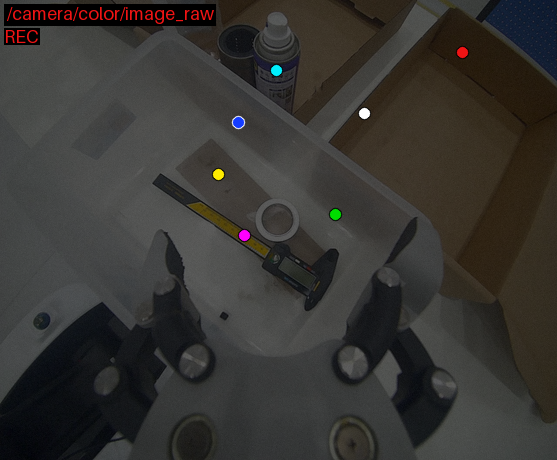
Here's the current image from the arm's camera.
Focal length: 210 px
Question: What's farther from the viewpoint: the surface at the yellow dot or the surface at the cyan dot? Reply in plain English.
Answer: The surface at the yellow dot is further away.

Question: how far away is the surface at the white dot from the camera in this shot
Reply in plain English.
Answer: It's about 24.2 centimeters away.

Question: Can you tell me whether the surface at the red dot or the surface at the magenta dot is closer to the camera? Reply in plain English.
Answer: The surface at the magenta dot is in front.

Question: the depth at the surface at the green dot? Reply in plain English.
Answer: 24.1 centimeters from the camera.

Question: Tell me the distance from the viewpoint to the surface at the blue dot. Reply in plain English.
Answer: I'd say 22.8 centimeters.

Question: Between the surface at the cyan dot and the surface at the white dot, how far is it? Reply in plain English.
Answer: About 11.7 centimeters apart.

